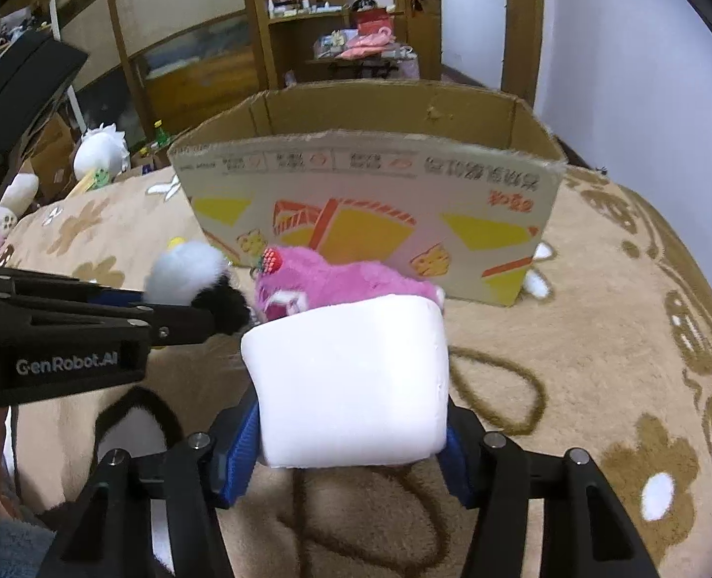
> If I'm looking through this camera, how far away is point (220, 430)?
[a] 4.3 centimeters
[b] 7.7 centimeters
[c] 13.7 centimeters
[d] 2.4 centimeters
b
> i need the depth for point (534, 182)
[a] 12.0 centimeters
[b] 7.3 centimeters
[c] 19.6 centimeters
a
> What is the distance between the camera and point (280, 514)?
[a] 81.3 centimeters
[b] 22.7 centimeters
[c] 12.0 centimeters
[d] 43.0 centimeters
c
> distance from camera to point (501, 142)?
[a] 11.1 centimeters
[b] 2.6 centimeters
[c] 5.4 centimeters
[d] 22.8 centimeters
d
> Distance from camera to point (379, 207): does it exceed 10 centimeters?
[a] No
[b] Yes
b
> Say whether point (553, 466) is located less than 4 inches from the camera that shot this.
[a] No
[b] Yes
b
